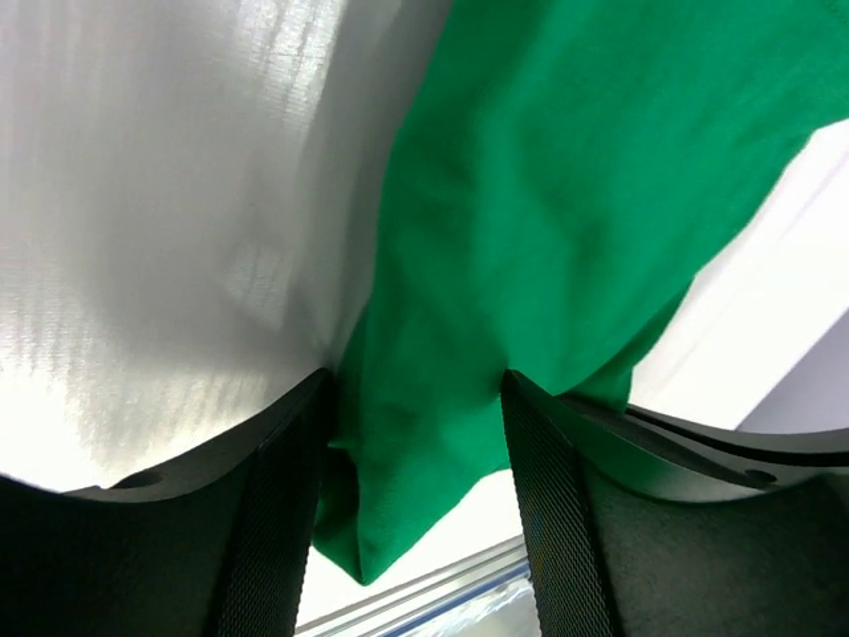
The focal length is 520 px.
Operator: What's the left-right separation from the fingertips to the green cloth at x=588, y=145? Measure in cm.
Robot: right 4.3
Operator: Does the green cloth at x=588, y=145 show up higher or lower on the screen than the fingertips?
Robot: higher
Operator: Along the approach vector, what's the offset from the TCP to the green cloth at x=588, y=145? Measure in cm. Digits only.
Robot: 3.2
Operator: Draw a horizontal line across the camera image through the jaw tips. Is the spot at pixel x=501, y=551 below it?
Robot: yes
